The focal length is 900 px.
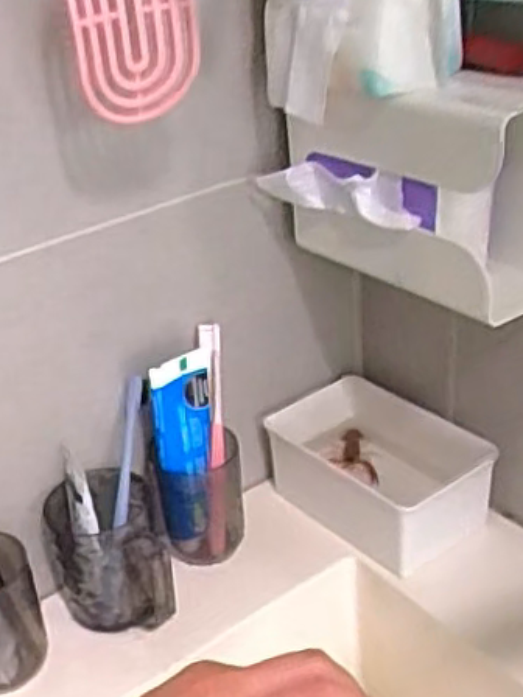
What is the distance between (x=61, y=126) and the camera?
57.9cm

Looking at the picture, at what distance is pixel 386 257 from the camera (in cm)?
63.4

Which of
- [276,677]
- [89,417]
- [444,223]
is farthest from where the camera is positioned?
[89,417]

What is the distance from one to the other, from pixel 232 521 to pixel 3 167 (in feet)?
1.076

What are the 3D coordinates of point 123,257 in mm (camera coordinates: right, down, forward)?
(-97, -64, 639)

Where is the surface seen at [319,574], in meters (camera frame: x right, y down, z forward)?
(0.046, 0.179, 0.700)

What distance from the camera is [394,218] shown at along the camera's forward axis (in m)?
0.614

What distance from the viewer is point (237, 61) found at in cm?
65.2

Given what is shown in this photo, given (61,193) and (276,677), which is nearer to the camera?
(276,677)

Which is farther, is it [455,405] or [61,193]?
[455,405]

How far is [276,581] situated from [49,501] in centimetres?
18.9

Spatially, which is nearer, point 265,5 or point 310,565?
point 265,5

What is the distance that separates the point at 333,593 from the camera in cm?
70.4

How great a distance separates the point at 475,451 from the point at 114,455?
28.7cm

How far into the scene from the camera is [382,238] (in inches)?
24.70

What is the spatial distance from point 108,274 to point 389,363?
0.284 m

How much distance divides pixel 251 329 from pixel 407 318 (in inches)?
5.29

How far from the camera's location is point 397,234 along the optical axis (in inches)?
24.19

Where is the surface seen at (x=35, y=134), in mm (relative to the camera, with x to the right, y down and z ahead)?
(-142, -133, 571)

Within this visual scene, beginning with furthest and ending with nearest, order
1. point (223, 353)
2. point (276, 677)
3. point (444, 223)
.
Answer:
1. point (223, 353)
2. point (444, 223)
3. point (276, 677)

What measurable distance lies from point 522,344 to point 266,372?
20.7 centimetres

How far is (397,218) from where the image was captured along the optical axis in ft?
2.011

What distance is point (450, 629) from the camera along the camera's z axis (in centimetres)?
65.2
